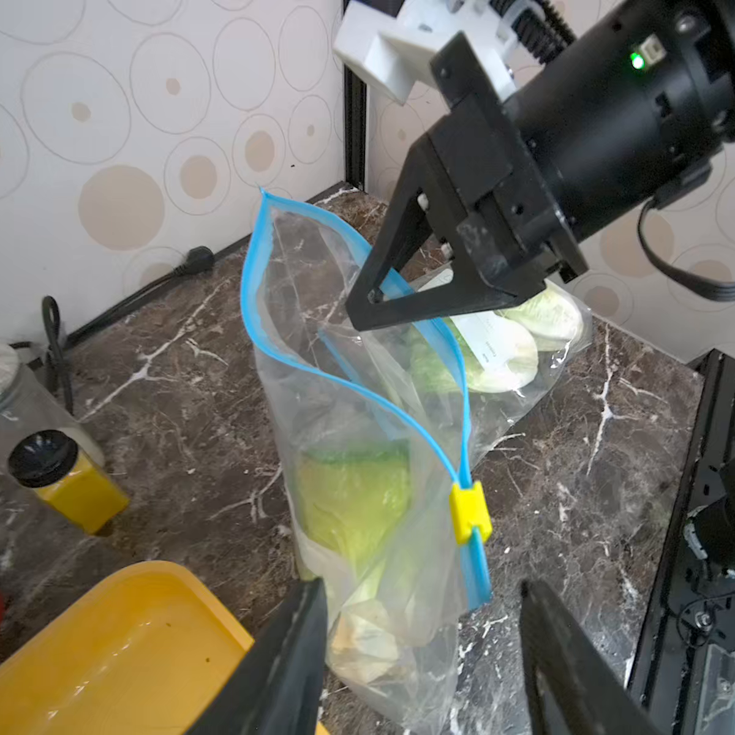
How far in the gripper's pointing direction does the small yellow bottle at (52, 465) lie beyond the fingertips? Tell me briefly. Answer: 19.8cm in the pointing direction.
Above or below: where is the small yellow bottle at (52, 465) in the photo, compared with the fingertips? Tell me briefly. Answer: The small yellow bottle at (52, 465) appears above the fingertips in the photo.
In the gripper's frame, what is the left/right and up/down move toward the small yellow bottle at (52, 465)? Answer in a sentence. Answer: It's 29.5cm to the left and 12.7cm down in the gripper's frame.
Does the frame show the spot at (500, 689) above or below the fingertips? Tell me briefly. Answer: In the frame, the spot at (500, 689) is below the fingertips.
